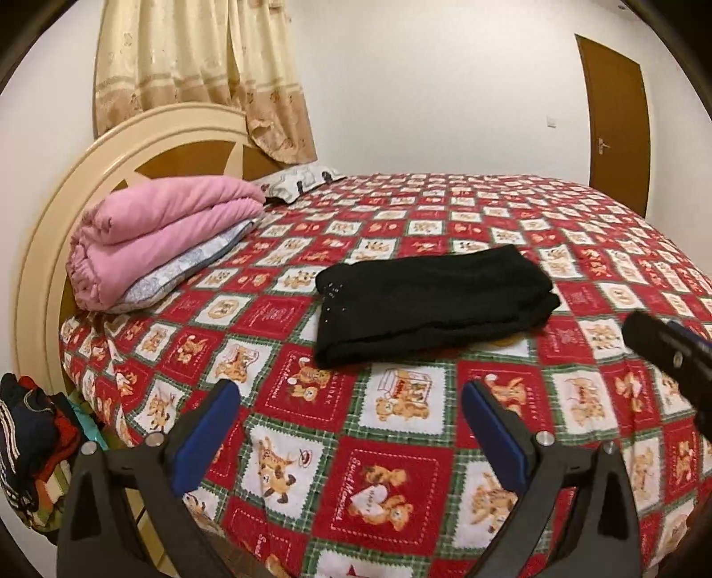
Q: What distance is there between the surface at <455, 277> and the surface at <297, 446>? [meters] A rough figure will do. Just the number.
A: 0.26
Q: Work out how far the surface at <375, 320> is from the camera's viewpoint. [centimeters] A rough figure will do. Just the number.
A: 27
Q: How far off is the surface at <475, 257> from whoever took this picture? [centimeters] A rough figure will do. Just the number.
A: 34
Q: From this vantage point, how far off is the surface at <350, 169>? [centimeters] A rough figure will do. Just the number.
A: 214
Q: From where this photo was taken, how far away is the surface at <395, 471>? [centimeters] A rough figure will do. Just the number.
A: 18
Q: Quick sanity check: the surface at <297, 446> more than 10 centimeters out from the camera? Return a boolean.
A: true
